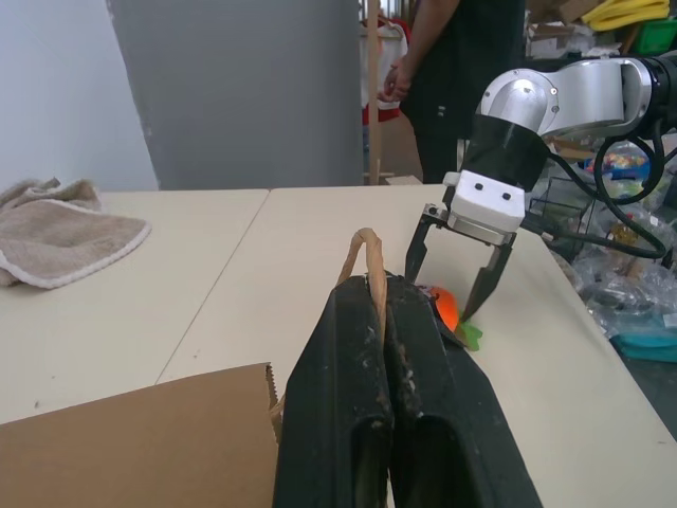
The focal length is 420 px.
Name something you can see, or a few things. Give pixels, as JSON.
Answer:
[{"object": "person", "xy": [465, 62]}]

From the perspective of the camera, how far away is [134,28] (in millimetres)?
823

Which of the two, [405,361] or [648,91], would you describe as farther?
[648,91]

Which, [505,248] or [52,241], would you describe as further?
[52,241]

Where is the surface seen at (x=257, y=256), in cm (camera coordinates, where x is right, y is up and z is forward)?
(-9.8, -0.1, 50.6)

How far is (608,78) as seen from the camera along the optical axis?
0.302m

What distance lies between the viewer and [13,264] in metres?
0.456

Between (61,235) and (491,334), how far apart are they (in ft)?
1.722

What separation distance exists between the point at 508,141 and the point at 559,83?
0.199 feet

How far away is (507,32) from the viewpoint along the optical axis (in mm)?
916

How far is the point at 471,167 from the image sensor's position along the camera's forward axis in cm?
32.5

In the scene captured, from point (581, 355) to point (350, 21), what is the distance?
86.2 centimetres

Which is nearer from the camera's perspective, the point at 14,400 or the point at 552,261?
the point at 14,400

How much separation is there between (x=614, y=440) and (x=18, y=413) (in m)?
0.434

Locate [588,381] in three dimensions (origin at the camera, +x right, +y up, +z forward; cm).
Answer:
(19.1, -9.6, 31.5)

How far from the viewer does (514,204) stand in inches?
11.10

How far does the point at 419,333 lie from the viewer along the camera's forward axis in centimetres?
6.7

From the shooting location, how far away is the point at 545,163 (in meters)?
0.331
